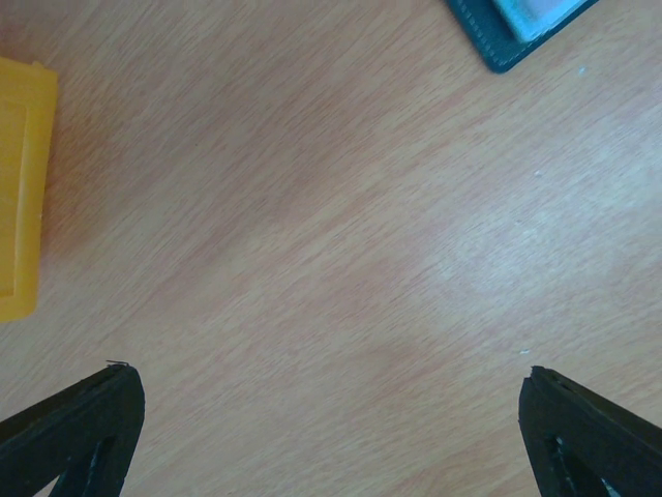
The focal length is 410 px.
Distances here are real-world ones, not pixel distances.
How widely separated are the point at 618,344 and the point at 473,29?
17.2 cm

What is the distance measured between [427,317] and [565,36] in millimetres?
139

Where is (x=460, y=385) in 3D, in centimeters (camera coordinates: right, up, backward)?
(7.4, -7.8, -22.4)

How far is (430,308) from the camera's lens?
20.9 centimetres

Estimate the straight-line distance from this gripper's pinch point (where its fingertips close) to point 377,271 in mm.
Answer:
114

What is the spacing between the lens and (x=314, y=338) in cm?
22.1

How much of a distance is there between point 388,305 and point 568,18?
0.473 feet

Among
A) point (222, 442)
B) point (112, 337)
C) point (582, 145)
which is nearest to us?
point (582, 145)

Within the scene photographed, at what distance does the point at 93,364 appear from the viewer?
241 millimetres

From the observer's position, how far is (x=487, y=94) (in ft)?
0.566

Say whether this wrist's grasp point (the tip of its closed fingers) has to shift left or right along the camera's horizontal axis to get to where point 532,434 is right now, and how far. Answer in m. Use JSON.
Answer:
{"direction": "right", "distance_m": 0.045}

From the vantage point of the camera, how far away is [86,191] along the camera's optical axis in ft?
0.665

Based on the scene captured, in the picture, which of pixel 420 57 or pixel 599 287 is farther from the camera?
pixel 599 287

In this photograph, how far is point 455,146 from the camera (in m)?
0.181

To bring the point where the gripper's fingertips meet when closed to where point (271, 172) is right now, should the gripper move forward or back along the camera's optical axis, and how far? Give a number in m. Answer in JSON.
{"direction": "forward", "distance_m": 0.097}

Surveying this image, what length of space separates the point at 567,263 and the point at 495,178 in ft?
0.186

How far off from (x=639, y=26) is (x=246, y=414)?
0.270 meters

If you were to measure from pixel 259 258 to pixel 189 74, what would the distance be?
92mm

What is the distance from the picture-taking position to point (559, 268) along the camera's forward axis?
0.196 metres

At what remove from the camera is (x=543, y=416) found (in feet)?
0.277

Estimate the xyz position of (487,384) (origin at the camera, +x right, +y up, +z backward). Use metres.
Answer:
(0.088, -0.077, -0.223)

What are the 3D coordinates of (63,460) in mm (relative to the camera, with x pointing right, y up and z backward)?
(-46, -37, -69)

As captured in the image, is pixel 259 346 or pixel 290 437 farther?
pixel 290 437

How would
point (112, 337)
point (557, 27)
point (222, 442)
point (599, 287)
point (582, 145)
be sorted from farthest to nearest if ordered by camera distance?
point (222, 442)
point (112, 337)
point (599, 287)
point (582, 145)
point (557, 27)

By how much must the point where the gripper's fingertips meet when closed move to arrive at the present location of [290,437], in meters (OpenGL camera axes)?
(-0.024, -0.084, -0.152)

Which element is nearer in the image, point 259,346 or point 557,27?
point 557,27

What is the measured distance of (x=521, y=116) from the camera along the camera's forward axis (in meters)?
0.174
